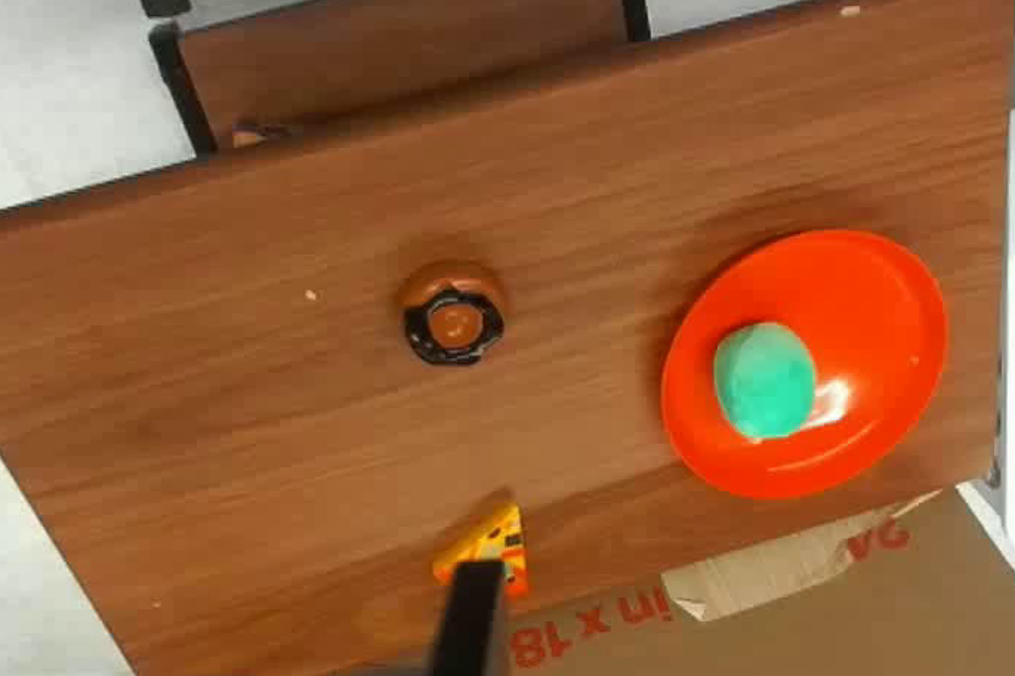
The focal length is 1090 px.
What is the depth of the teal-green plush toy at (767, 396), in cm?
64.8
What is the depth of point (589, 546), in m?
0.725
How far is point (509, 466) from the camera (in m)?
0.672
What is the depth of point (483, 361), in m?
0.628
